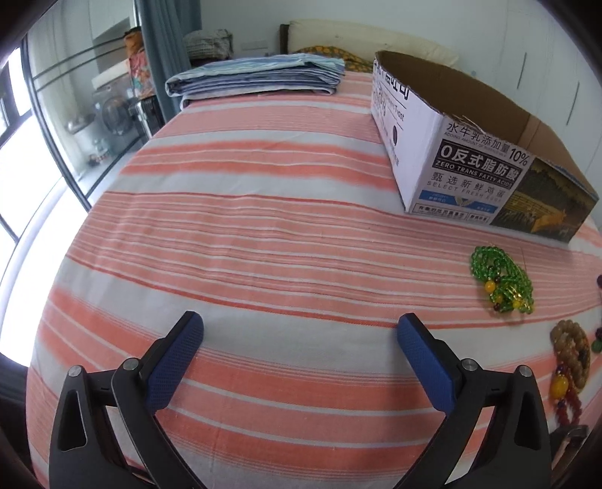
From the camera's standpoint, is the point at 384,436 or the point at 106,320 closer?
the point at 384,436

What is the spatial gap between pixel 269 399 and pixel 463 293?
0.130m

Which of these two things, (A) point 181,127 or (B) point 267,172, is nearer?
(B) point 267,172

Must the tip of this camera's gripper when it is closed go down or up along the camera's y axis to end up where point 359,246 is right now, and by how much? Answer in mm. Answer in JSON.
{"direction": "up", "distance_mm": 36}

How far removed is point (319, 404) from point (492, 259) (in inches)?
5.67

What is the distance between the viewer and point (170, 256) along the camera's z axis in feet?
0.449

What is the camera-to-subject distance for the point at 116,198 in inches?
6.94

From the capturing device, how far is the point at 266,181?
177 mm

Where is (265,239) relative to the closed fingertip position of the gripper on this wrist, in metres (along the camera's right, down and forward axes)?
(-0.020, -0.041, 0.014)

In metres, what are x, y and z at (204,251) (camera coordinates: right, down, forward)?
(-0.059, 0.001, 0.139)

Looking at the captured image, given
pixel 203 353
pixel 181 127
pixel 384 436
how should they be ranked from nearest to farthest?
pixel 384 436 < pixel 203 353 < pixel 181 127

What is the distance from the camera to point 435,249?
138 millimetres

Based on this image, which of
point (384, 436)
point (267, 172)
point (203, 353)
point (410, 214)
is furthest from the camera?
point (267, 172)

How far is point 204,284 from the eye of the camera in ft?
0.411

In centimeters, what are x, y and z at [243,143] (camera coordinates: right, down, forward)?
(-5.6, -10.8, 21.5)

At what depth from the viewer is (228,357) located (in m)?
0.102

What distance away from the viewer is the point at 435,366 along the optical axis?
6.6 centimetres

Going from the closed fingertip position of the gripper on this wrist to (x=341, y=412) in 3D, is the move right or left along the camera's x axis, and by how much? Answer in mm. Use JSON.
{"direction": "right", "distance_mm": 20}

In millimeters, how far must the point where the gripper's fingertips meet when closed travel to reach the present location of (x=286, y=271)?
23

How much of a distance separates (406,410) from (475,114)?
1.217 feet

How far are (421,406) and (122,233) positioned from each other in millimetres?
233

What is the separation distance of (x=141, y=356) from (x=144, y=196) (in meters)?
0.143

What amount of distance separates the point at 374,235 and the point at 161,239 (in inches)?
5.79

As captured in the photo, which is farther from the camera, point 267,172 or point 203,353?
point 267,172

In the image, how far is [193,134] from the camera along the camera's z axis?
24.1 cm

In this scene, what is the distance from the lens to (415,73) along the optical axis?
0.666 ft

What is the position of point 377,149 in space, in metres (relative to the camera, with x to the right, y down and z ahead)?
(0.080, -0.101, 0.210)
